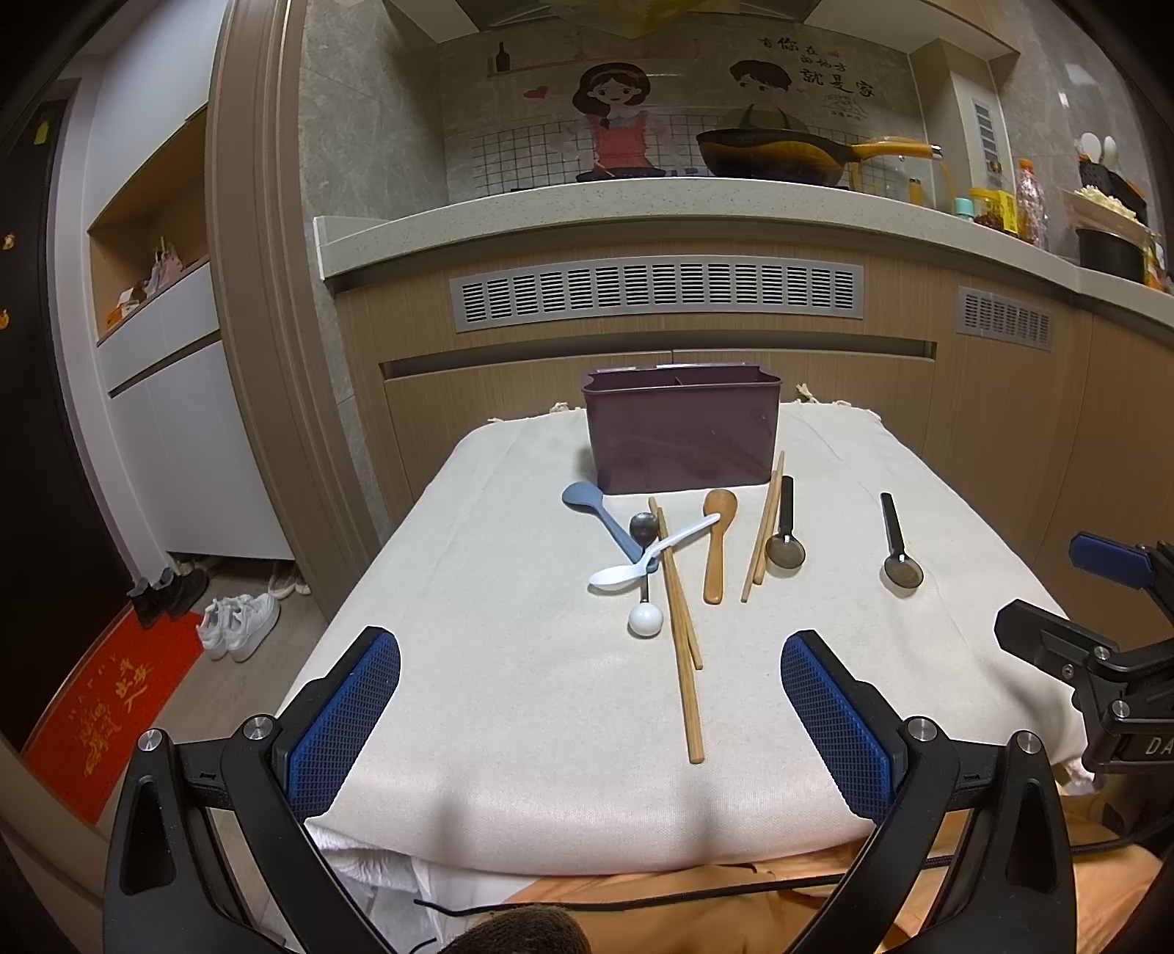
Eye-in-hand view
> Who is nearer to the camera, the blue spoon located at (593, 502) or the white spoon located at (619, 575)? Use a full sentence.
Of the blue spoon located at (593, 502) and the white spoon located at (619, 575), the camera is closer to the white spoon.
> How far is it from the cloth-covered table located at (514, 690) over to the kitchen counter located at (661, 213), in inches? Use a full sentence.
The real-world distance between the cloth-covered table located at (514, 690) and the kitchen counter located at (661, 213) is approximately 21.2 in.
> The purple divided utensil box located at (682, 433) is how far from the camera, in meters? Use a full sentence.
Relative to the camera, the purple divided utensil box located at (682, 433) sits at a depth of 0.402 m.
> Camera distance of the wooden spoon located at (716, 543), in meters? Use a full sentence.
The camera sees the wooden spoon located at (716, 543) at a depth of 0.343 m.
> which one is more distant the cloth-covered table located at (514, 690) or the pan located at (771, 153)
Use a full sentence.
Comparing the pan located at (771, 153) and the cloth-covered table located at (514, 690), the more distant object is the pan.
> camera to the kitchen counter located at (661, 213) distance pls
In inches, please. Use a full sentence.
The z-distance from the camera to the kitchen counter located at (661, 213) is 18.9 in.
